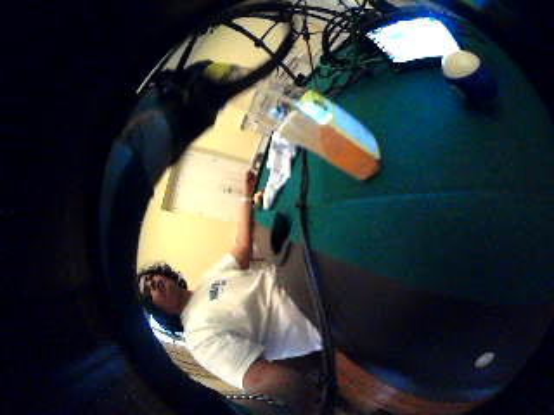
1. Estimate the camera's range to the spot at <421, 182>.
About 10.9 cm.
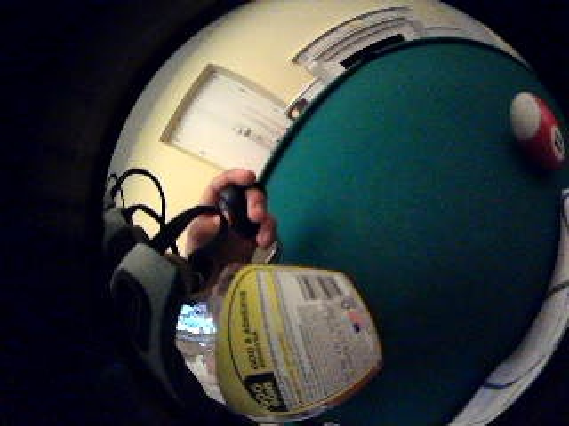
2. Estimate the camera's range to the spot at <418, 325>.
About 7.9 cm.
